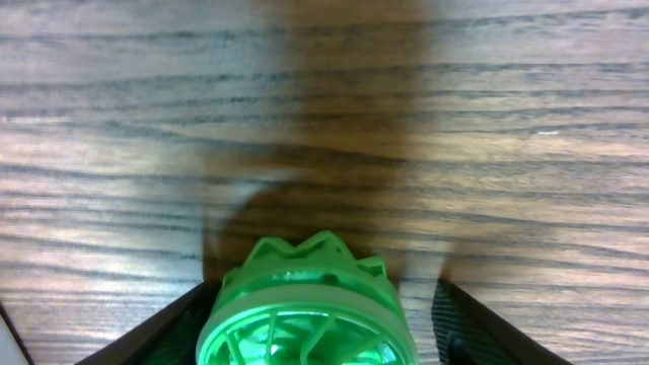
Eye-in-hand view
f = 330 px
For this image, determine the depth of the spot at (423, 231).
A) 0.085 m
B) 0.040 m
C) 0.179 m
A
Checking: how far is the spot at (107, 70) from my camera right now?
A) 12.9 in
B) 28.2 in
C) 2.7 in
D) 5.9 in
C
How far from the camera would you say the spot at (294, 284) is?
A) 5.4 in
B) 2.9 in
B
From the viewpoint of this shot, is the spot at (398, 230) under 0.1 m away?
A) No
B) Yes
B
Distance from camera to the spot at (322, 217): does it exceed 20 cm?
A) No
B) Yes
A
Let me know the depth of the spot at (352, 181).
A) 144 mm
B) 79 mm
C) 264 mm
B
